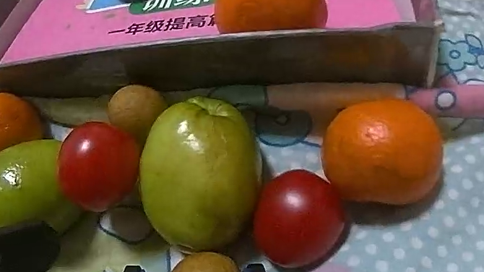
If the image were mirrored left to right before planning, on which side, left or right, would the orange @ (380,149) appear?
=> left
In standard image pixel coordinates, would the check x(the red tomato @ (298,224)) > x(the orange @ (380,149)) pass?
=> no
